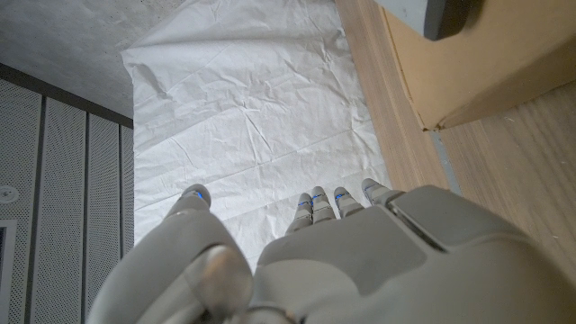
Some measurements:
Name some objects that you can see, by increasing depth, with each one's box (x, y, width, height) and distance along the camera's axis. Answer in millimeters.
- cardboard box: [382, 0, 194, 130], 81 mm
- gray metal object: [428, 130, 35, 66], 255 mm
- white fabric sheet: [122, 0, 267, 266], 629 mm
- gray metal object: [31, 99, 55, 224], 957 mm
- gray metal object: [85, 115, 36, 201], 1187 mm

